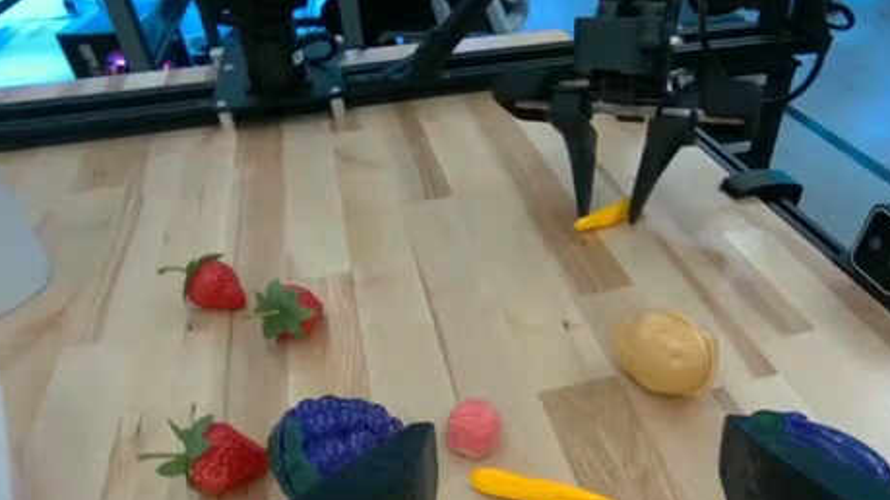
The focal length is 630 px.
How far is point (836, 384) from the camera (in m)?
0.346
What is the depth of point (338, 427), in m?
0.269
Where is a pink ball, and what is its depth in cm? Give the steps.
Location: (476, 421)
Opposite edges: (474, 400), (474, 458)
Size in the image = 458 - 400 = 58 px
True size ≈ 2.8 cm
Distance = focal length * true size / size in the image = 630 * 2.8 / 58 = 30.4 cm
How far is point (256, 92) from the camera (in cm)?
62.2
